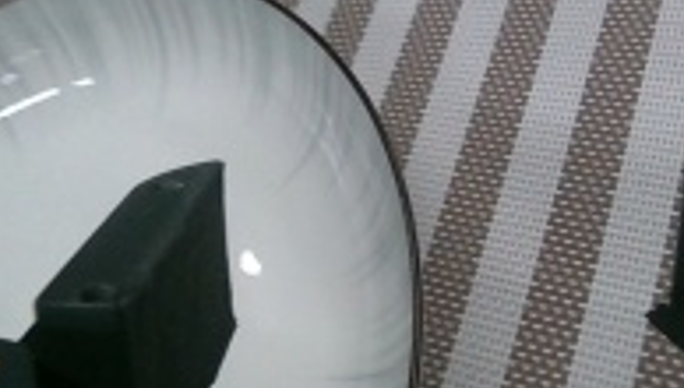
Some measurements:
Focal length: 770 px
Tell me: the spot at (460,128) or the spot at (597,312), which is nearer the camera?
Answer: the spot at (597,312)
Camera distance of the spot at (632,241)? No need to be exact. Say it as you would aloud.
Answer: fourteen centimetres
From the camera, how far is the spot at (467,301)? No need to be exact. Say it as you would aloud.
Answer: fifteen centimetres
